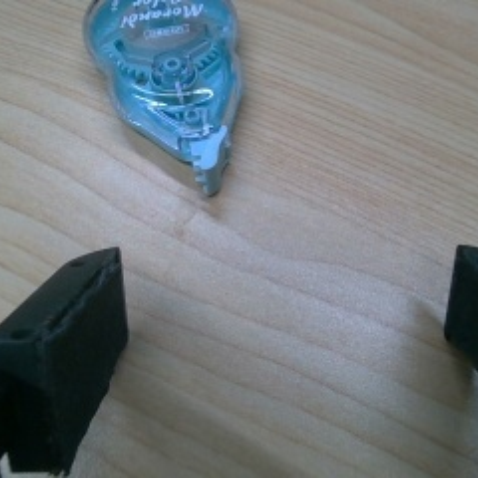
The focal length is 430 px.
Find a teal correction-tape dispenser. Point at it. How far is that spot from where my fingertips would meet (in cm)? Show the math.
Where the fingertips would meet: at (282, 264), depth ≈ 11.2 cm
Teal correction-tape dispenser: at (162, 42), depth ≈ 14.0 cm
Forward = object depth - fingertip depth = 14.0 - 11.2 = 2.8 cm
Right of the fingertips ≈ -3.7 cm
Down from the fingertips ≈ -7.0 cm
Distance = √(forward² + right² + down²) = √(2.8² + (-3.7)² + (-7.0)²) = 8.4 cm
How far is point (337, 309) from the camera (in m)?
0.107
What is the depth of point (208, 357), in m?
0.101
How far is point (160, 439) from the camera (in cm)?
9.2
